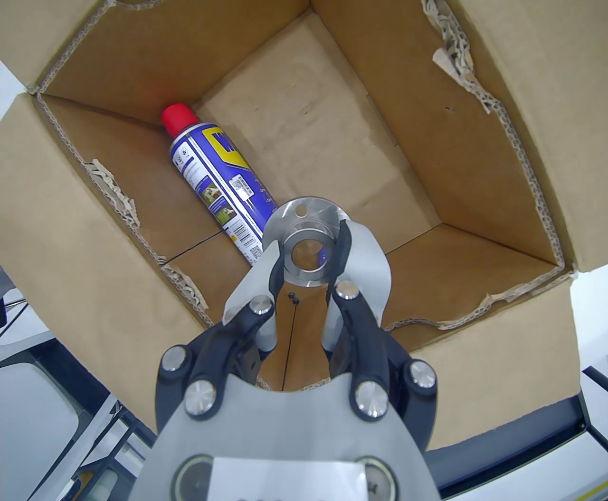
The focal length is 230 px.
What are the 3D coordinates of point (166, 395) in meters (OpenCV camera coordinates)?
(-0.037, 0.044, 0.063)

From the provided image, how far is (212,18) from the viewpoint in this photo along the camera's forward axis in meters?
0.173

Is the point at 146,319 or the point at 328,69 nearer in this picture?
the point at 146,319

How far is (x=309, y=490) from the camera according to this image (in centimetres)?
4.0

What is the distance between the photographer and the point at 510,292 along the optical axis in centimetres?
14.1

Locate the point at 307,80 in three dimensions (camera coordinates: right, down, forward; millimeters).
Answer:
(13, -185, 248)

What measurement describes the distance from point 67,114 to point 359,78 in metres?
0.268

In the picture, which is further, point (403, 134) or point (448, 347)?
point (403, 134)

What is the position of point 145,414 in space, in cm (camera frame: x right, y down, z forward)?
(-13.2, 15.1, 18.9)

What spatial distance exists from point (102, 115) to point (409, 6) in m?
0.245

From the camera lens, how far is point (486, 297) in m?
0.147

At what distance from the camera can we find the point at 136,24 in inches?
5.57

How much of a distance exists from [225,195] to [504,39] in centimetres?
22.5

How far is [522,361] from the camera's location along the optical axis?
5.88 inches

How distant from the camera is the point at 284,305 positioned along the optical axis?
0.937 feet

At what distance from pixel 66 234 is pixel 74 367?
2.150ft

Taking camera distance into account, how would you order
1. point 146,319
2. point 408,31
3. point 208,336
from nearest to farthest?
1. point 208,336
2. point 408,31
3. point 146,319

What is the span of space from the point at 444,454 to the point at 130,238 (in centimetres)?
100.8

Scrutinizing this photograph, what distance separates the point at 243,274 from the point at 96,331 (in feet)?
0.418

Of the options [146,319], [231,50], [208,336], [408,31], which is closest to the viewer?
[208,336]

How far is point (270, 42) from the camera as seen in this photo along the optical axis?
9.43 inches

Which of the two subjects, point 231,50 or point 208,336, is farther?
point 231,50

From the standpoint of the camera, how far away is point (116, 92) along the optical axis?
18.1cm
